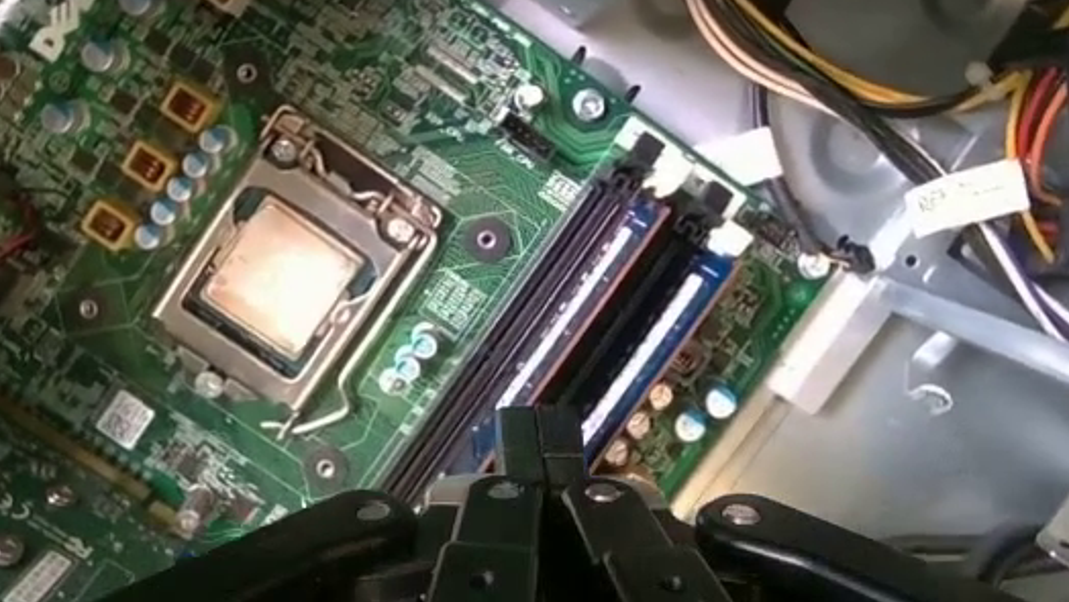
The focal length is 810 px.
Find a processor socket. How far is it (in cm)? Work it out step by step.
Pixel: (290, 284)
Endpoints: (230, 378), (369, 159)
Size in the image = sqrt((369 - 230)^2 + (378 - 159)^2) = 259 px
Physical size ≈ 6.7 cm
Distance = focal length * physical size / size in the image = 810 * 6.7 / 259 = 21.0 cm
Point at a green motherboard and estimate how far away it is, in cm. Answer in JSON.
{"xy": [180, 29], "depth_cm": 20.6}
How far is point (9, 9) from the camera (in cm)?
20.5
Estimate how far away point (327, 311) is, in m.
0.21
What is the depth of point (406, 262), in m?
0.21
